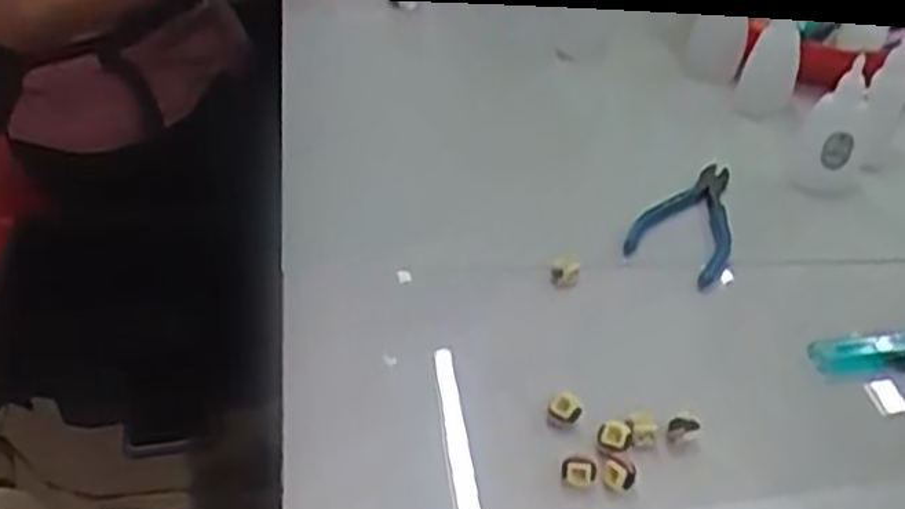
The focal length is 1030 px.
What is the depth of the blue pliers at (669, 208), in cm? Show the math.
Opposite edges: (706, 165), (706, 288)
Actual size parallel to the image plane ≈ 8.0 cm
Size in the image = 288 - 165 = 123 px
Distance = focal length * actual size / size in the image = 1030 * 8.0 / 123 = 67.0 cm
